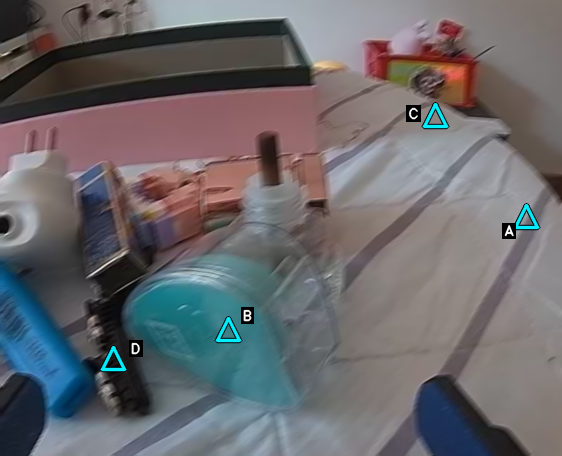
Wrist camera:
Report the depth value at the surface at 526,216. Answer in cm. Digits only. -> 21.8
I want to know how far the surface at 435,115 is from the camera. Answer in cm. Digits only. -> 34.2
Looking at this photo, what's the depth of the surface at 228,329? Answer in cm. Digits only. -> 12.6
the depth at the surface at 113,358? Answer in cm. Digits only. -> 14.1
